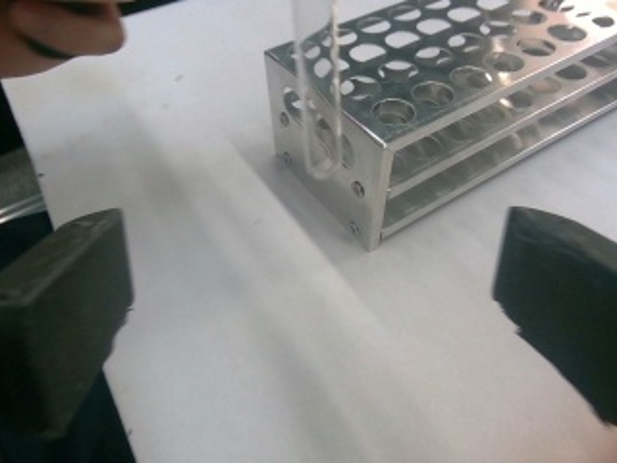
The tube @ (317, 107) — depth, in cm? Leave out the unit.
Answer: 20.1
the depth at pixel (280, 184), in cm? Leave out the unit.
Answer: 26.4
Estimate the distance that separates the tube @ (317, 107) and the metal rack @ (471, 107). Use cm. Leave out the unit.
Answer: 6.9
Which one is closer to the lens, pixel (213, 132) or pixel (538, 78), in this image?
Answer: pixel (538, 78)
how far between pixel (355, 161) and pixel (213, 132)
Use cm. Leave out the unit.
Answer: 14.3
